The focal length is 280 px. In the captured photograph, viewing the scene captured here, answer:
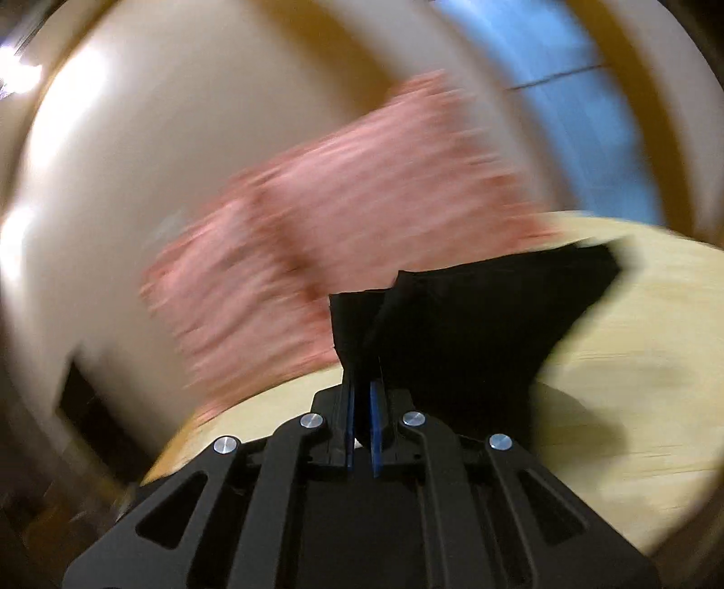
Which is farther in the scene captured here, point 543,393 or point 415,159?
point 415,159

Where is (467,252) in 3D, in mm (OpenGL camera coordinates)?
(171, 70, -432)

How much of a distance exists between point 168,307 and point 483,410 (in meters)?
0.844

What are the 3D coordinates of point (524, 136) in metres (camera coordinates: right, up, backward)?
(0.531, 0.519, -0.694)

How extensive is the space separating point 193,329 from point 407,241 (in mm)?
569

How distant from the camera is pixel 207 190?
2.082ft

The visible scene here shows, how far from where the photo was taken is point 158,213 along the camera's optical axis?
652 millimetres

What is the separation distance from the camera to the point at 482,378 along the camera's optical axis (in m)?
0.137

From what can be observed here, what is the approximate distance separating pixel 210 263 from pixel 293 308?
24.2 centimetres

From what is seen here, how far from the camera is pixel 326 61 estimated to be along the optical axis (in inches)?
21.06

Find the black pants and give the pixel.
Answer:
[475,317]

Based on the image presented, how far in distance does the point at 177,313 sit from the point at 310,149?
21.43 inches

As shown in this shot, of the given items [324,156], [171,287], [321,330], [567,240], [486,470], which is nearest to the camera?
[486,470]

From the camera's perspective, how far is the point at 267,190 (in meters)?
0.573

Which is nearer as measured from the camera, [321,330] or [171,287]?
[321,330]

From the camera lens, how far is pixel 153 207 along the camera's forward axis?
64.6cm

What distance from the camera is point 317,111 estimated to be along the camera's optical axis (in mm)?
580

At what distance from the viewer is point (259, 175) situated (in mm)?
577
